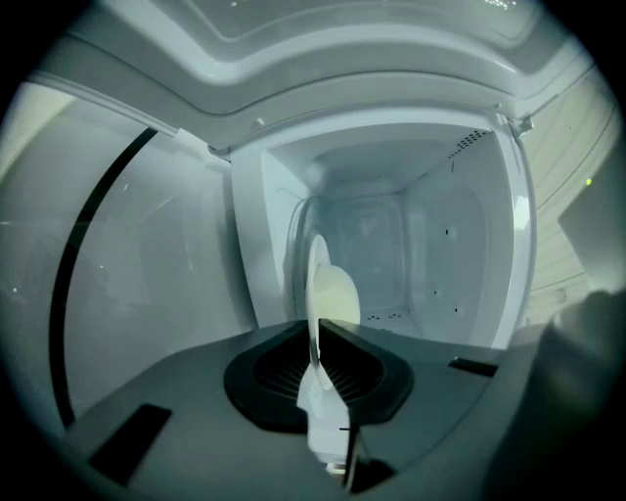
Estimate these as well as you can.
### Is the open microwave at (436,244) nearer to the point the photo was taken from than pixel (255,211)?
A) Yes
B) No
B)

